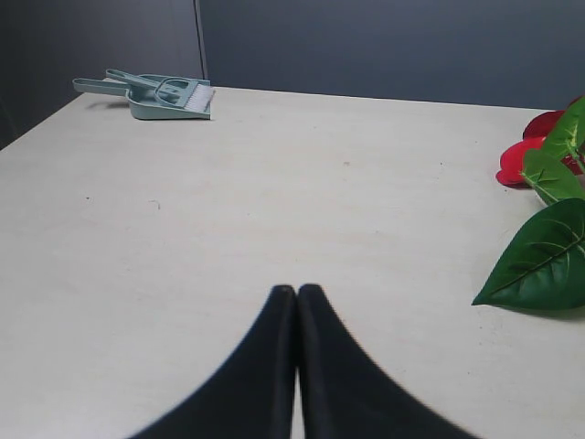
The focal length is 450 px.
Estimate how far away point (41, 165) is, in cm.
48.1
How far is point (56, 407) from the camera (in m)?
0.27
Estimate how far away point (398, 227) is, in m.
0.41
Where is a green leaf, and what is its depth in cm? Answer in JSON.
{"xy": [539, 273], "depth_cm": 32.9}
